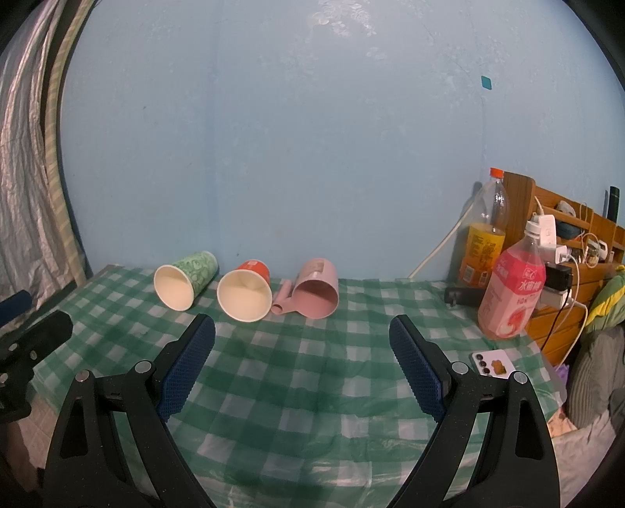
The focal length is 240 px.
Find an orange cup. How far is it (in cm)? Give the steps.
Pixel: (244, 292)
Opposite edges: (241, 264), (247, 322)
Size in the image = √((247 − 241)² + (322 − 264)²) = 58 px
Real size ≈ 9.4 cm
Distance = focal length × real size / size in the image = 240 × 9.4 / 58 = 38.9 cm
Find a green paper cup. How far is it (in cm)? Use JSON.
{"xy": [174, 292], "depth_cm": 39.8}
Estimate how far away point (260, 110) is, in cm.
38.4
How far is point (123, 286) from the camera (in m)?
0.427
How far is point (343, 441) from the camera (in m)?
0.186
